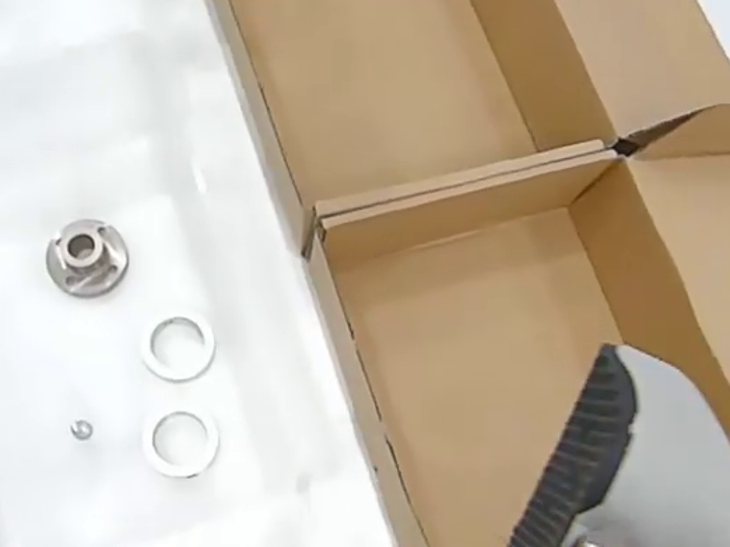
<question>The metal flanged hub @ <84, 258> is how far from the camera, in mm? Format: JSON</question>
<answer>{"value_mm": 458}</answer>
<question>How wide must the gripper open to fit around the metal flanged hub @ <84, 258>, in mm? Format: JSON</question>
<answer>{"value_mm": 56}</answer>
